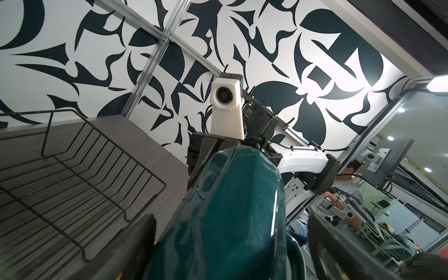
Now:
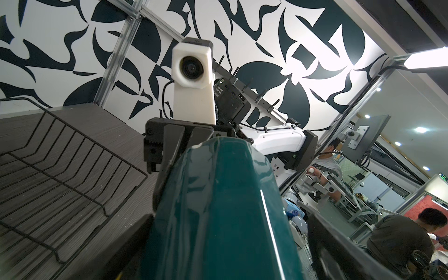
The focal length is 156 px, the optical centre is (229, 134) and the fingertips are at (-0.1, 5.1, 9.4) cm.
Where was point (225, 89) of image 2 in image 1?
[254, 110]
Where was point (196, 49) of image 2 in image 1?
[228, 81]
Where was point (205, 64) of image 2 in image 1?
[234, 93]
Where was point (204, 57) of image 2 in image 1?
[233, 87]
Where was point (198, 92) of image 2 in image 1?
[229, 113]
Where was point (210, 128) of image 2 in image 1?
[237, 142]
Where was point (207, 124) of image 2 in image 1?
[236, 139]
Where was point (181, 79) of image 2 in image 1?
[216, 103]
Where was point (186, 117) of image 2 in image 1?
[220, 132]
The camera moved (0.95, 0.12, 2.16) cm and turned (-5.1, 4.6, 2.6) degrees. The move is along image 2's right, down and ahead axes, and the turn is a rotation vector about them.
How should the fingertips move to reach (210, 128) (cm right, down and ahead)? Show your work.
Same point in image 1: (237, 142)
Lens distortion: small, but non-square pixels can throw off triangulation
Estimated depth ~ 16.3 cm
Right of the camera = (x - centre x) * depth / focal length = (210 - 229) * 16.3 / 156 = -2.0 cm
Down from the camera = (y - centre y) * depth / focal length = (128 - 134) * 16.3 / 156 = -0.6 cm
From the fingertips = (right, down, depth) - fingertips = (-2.0, -0.6, 16.3) - (-0.1, 5.1, 9.4) = (-1.9, -5.7, 6.9) cm
Would the fingertips close on that exact spot? no
